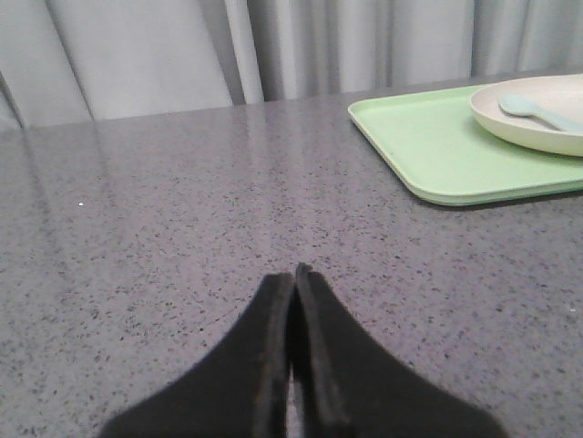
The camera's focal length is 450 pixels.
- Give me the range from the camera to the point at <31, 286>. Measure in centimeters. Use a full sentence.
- In camera coordinates, the point at <31, 286> has a depth of 28.1 cm.
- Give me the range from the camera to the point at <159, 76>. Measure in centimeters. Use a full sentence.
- In camera coordinates, the point at <159, 76> has a depth of 60.6 cm.
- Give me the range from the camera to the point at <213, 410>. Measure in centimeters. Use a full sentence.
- In camera coordinates, the point at <213, 410> has a depth of 6.0 cm.
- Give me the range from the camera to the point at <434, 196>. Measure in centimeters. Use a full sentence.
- In camera coordinates, the point at <434, 196> has a depth of 31.5 cm.
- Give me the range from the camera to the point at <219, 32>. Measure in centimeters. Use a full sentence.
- In camera coordinates, the point at <219, 32> has a depth of 60.1 cm.
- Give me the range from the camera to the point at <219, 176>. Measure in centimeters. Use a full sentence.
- In camera coordinates, the point at <219, 176> has a depth of 41.2 cm.
